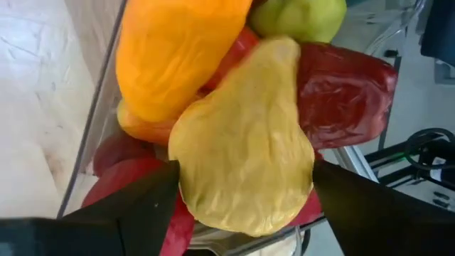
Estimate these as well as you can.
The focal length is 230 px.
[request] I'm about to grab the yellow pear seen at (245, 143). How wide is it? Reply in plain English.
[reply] Looks like 0.065 meters.
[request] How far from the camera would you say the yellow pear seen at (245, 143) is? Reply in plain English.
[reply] Roughly 0.101 meters.
